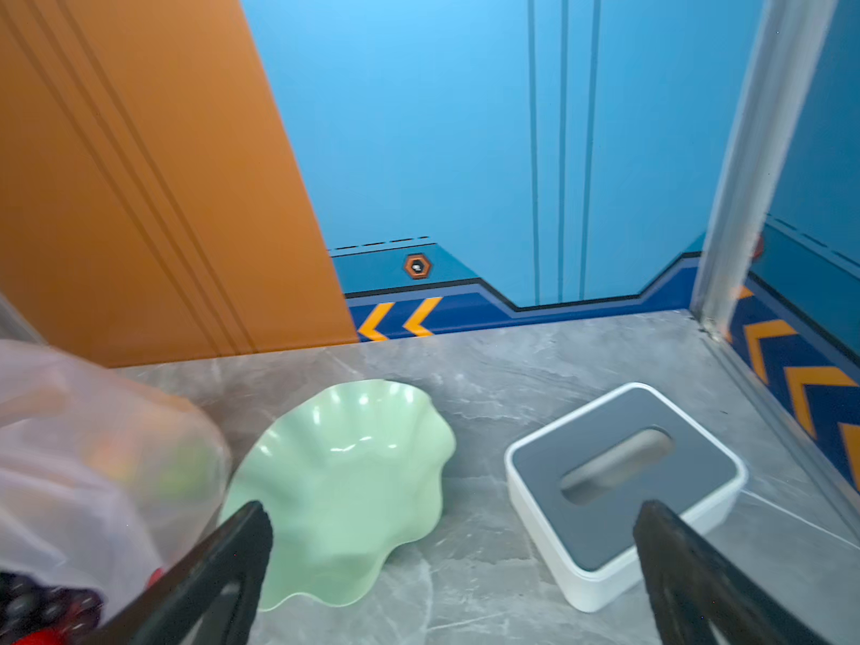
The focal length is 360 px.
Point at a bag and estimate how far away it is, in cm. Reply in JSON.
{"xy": [63, 529], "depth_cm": 21.3}
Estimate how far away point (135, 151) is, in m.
0.494
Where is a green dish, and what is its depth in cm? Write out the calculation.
Location: (342, 466)
Opposite edges: (270, 426), (390, 551)
Apparent size = √((390 − 270)² + (551 − 426)²) = 173 px
True size ≈ 18.8 cm
Distance from the camera = focal length × true size ÷ apparent size = 360 × 18.8 ÷ 173 = 39.1 cm
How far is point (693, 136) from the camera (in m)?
0.466
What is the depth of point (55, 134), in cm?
48.5
